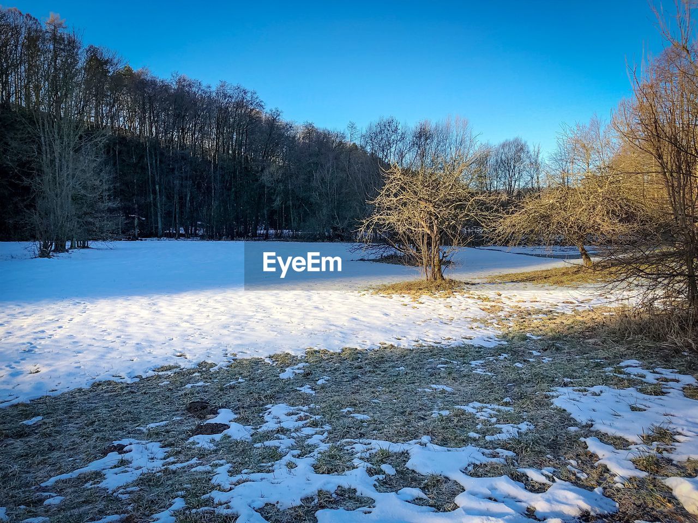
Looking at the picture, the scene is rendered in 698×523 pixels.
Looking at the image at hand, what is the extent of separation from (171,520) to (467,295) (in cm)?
976

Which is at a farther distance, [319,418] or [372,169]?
[372,169]

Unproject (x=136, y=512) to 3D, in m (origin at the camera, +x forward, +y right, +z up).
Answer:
(2.45, -1.30, -1.54)

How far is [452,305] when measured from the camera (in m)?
9.73

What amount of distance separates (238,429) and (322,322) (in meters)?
4.32

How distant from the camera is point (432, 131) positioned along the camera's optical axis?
3312 centimetres

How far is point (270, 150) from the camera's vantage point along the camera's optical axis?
142 ft

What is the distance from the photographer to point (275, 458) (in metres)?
3.11

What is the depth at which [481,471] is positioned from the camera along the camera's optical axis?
281 centimetres

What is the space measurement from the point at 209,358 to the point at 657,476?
516 centimetres

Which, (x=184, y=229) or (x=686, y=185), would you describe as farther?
(x=184, y=229)

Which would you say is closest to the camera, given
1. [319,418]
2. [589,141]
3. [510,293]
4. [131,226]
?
[319,418]

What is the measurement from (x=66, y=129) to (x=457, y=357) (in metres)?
24.1

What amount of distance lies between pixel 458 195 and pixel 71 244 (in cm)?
2126

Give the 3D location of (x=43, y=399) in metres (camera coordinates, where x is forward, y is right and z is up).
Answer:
(4.46, -3.41, -1.54)

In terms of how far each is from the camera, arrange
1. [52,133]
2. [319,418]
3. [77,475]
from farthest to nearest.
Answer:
[52,133] → [319,418] → [77,475]

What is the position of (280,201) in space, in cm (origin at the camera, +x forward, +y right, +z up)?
(3900, -673, 583)

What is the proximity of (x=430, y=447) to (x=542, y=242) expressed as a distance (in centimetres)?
1327

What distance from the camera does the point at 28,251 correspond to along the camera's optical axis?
2027 centimetres

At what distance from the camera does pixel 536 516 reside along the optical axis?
230cm

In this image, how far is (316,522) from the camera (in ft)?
7.62

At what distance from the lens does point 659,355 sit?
5.40 m

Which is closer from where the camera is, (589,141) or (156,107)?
(589,141)
